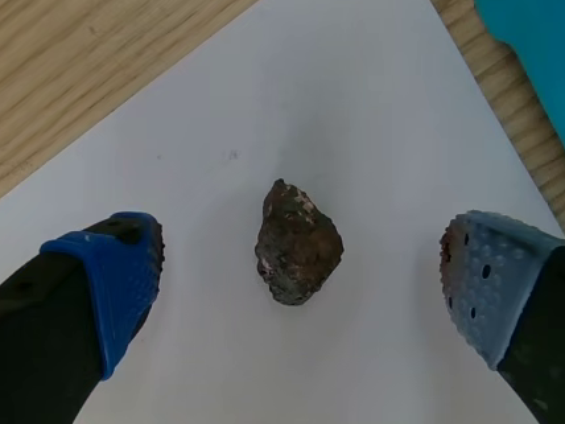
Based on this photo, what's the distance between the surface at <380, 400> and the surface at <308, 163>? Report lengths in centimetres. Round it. 7 centimetres.
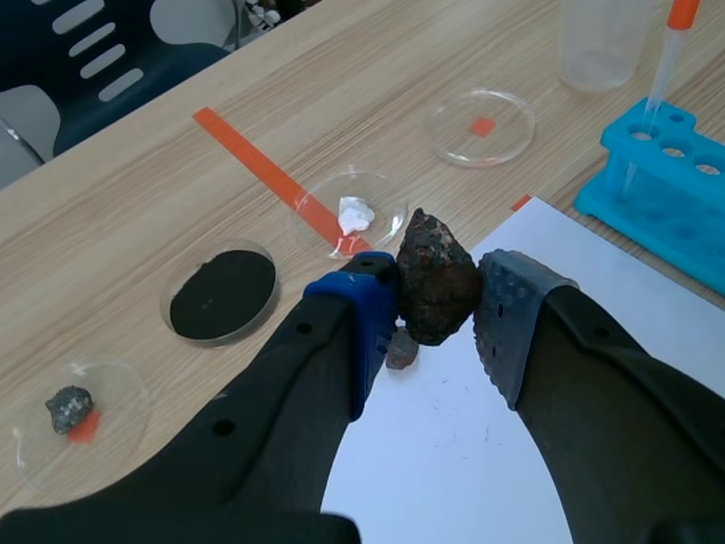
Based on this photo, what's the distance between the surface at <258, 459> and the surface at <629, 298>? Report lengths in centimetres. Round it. 32 centimetres.
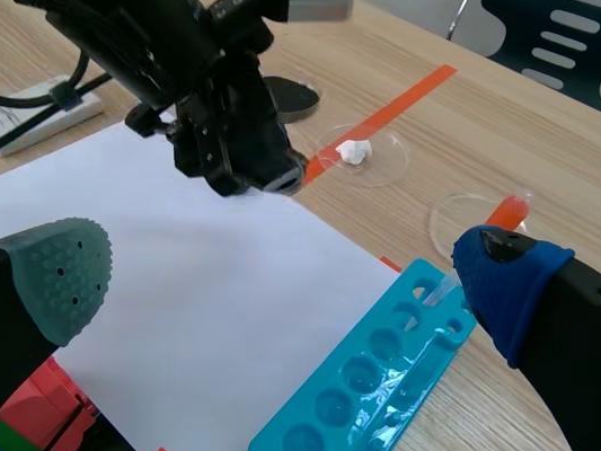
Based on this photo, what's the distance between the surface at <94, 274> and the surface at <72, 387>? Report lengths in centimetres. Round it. 21 centimetres.
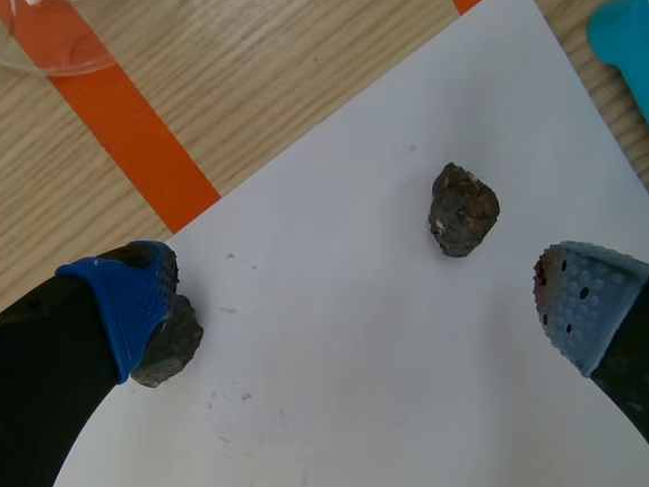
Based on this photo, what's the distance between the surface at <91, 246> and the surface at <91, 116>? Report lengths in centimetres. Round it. 4 centimetres.
